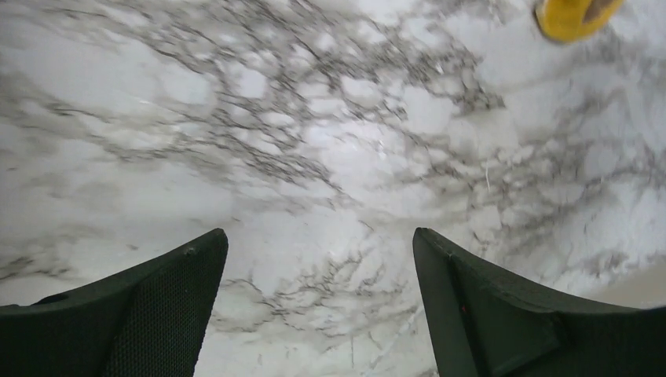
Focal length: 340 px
Depth of the point at (282, 274) from the viewer?
1) 16.2 cm 2) 9.7 cm 3) 27.1 cm 4) 5.8 cm
=> 3
Please tell me the depth of the point at (561, 62) as seen from the camera.
1) 22.9 cm 2) 37.2 cm
=> 2
Now find how far the point at (549, 91) is from the point at (641, 132).
1) 18.6 cm 2) 6.3 cm 3) 10.8 cm
=> 1
depth of the point at (115, 74)
1) 10.7 cm 2) 15.2 cm 3) 30.5 cm 4) 21.5 cm
=> 4
What's the depth of the point at (549, 91) in this frame?
1) 23.8 cm 2) 57.2 cm 3) 88.6 cm 4) 36.9 cm
=> 4
From where this photo was taken, how far away is the point at (377, 86)?
1) 28.8 cm 2) 55.2 cm
=> 1
How much distance separates the camera from the point at (37, 247)?
1) 20.8 cm 2) 8.5 cm 3) 13.3 cm
=> 1
